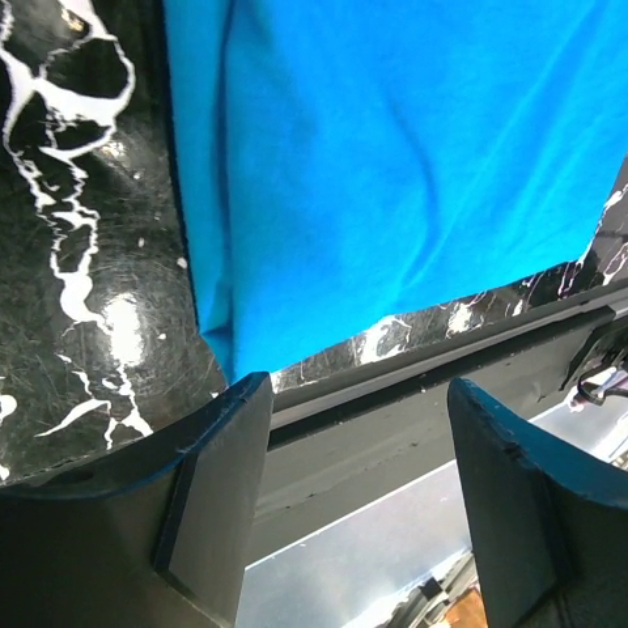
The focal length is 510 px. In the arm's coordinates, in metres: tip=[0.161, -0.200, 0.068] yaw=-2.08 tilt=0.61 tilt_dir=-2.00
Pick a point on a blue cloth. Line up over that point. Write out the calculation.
Blue cloth: at (389, 156)
Going straight down, the gripper lands at: (298, 309)
Gap right in the picture ≈ 0.038 m
Gap up in the picture ≈ 0.042 m
Picture right, in the arm's axes = (cos(yaw), sin(yaw)) = (cos(-2.08), sin(-2.08)) = (-0.487, -0.873)
Picture up, in the arm's axes = (-sin(yaw), cos(yaw)) = (0.873, -0.487)
Move = gap right · picture right + gap up · picture up = 0.038 · (-0.487, -0.873) + 0.042 · (0.873, -0.487) = (0.018, -0.054) m
Goal = tip + move = (0.161, -0.200) + (0.018, -0.054) = (0.179, -0.254) m
Length of the move = √(0.018² + (-0.054)²) = 0.057 m
Lined up before the move (within 0.02 m)? 0.057 ≥ 0.02, so no
